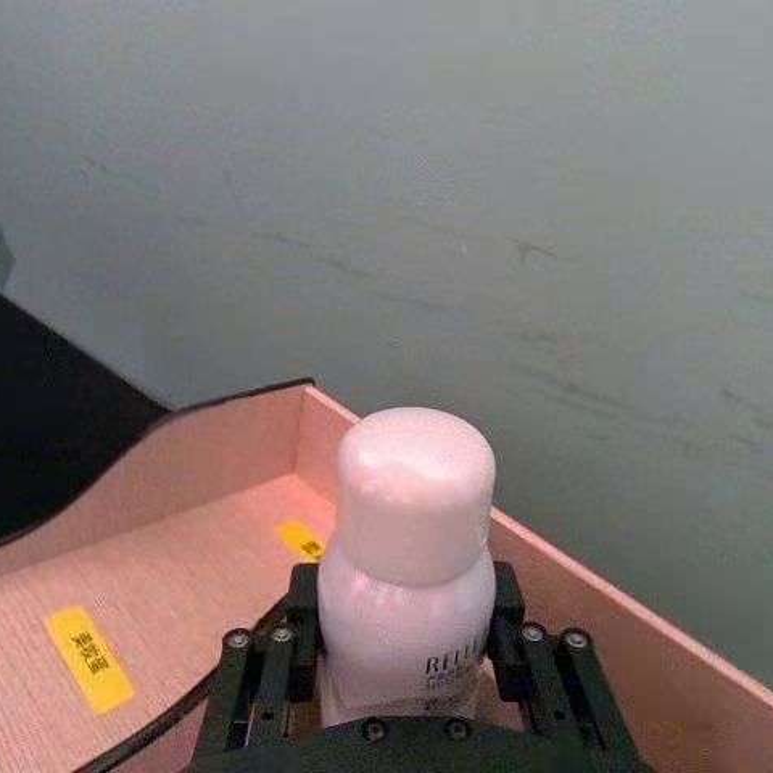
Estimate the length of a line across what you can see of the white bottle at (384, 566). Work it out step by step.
Real size ≈ 3.8 cm
Opposite edges: (321, 566), (492, 568)
Apparent size = √((492 − 321)² + (568 − 566)²) = 171 px
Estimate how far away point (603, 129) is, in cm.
27.1
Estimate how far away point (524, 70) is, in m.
0.286
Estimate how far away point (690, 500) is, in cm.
29.0
